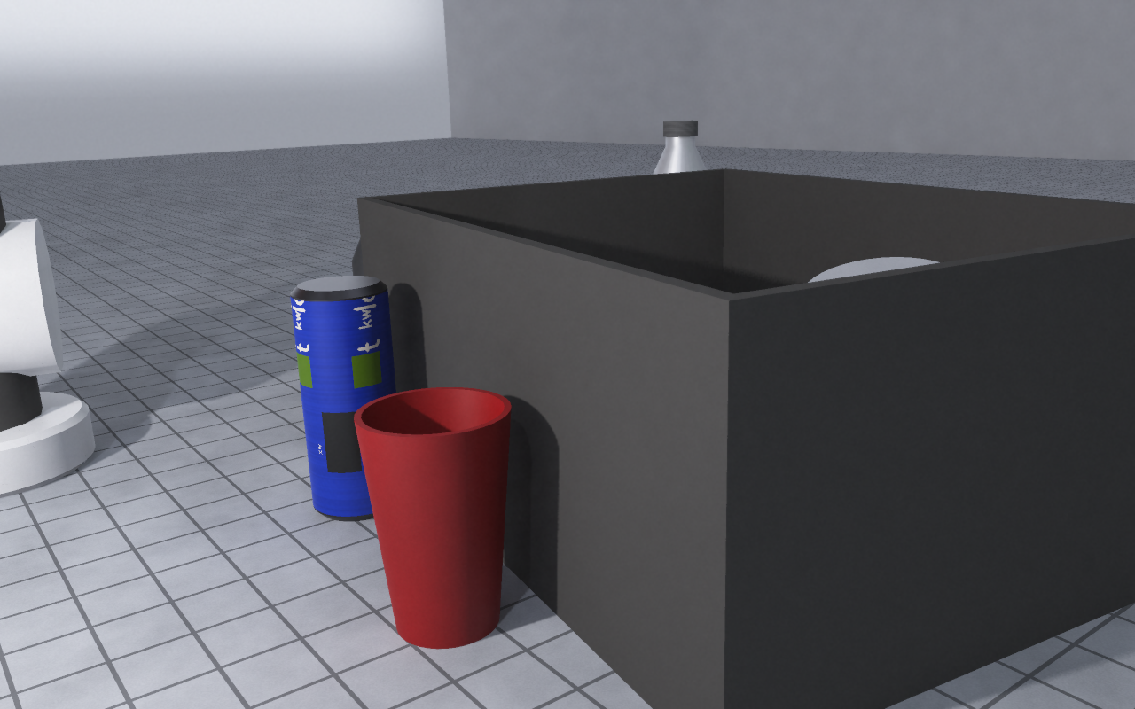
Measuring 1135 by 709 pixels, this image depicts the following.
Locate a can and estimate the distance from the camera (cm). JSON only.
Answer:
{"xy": [340, 382], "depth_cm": 52.4}

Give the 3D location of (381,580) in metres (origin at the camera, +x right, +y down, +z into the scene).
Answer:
(-0.093, 0.113, 0.482)

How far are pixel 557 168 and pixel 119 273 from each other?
183.5 centimetres

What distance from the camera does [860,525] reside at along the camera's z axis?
0.341m

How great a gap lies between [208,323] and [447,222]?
0.658 meters

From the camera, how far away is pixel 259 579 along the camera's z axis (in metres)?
0.487

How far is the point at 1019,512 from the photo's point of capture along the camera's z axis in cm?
38.3

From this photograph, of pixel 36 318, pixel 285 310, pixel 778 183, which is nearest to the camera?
pixel 36 318

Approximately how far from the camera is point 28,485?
0.606 meters

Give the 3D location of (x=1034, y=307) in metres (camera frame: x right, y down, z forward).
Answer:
(0.174, -0.018, 0.360)

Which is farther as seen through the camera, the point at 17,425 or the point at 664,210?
the point at 664,210

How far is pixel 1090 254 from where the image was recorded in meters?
0.369

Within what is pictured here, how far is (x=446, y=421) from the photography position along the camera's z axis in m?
0.448

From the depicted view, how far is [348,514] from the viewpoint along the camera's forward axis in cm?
54.4

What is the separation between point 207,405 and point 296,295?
0.296 metres

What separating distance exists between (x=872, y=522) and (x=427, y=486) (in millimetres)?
173

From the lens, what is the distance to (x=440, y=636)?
418mm

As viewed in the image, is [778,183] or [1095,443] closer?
[1095,443]
